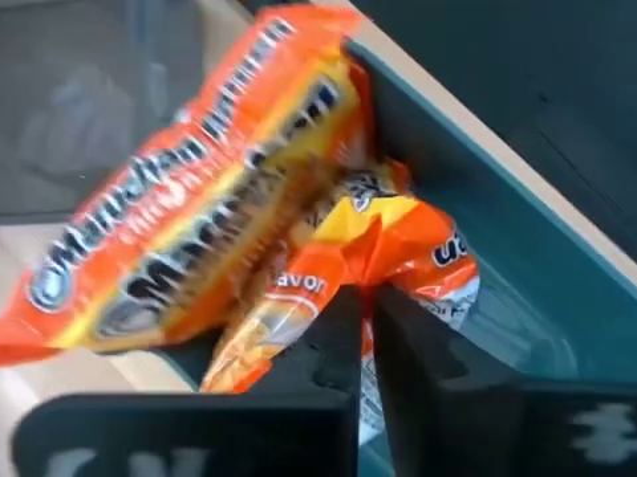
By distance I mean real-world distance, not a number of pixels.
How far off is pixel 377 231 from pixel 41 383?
0.787 feet

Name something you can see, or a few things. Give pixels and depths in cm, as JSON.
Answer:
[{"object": "orange noodle packet", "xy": [392, 270], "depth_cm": 10.8}]

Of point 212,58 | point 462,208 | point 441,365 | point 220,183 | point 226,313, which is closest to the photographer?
point 441,365

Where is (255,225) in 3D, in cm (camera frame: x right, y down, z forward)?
(-1.9, -0.4, 12.8)

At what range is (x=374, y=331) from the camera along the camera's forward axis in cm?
9.5

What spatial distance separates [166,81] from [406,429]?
0.21m

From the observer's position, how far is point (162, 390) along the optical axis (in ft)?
0.77

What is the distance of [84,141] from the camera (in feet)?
0.79

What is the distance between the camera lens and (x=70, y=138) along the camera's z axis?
241 mm

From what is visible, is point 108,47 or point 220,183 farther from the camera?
point 108,47

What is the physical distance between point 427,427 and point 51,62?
0.28 metres

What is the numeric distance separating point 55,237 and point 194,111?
0.17m

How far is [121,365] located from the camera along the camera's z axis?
239mm

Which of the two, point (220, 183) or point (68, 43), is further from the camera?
point (68, 43)

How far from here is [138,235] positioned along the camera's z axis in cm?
11.6

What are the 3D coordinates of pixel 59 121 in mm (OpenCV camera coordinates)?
(-147, -67, 241)

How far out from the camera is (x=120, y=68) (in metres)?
0.23

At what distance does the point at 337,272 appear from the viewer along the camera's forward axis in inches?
4.27
